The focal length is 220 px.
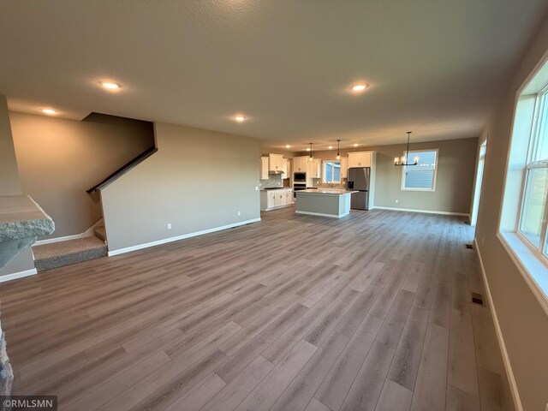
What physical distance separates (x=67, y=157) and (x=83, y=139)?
48 cm

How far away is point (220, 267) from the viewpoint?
352 centimetres

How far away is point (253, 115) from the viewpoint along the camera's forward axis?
4.01m

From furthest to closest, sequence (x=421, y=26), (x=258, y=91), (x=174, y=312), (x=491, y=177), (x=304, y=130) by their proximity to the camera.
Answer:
(x=304, y=130), (x=491, y=177), (x=258, y=91), (x=174, y=312), (x=421, y=26)

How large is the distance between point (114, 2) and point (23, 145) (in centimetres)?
429

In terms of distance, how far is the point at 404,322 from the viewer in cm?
222

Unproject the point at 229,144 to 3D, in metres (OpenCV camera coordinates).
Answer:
(-1.20, -1.66, 6.01)

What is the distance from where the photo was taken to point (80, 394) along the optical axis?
4.95ft

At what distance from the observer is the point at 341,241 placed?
15.9ft

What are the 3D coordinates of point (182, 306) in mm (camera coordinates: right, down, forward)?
(-1033, 1140, 2508)

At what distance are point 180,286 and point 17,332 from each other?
4.79 ft

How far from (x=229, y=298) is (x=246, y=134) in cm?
449

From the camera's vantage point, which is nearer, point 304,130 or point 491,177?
point 491,177

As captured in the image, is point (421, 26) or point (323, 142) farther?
point (323, 142)

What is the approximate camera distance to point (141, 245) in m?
4.53

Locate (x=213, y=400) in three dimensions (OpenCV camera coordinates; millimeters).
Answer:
(-397, 1283, 1457)

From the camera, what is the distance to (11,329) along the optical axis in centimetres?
214

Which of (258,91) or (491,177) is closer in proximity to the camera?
(258,91)

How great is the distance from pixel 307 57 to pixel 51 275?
4.57 metres

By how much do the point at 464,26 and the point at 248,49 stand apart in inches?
64.2

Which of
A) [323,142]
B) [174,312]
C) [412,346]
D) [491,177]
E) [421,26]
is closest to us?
[421,26]

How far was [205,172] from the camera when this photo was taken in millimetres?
5453

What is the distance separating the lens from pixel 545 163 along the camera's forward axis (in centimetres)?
180
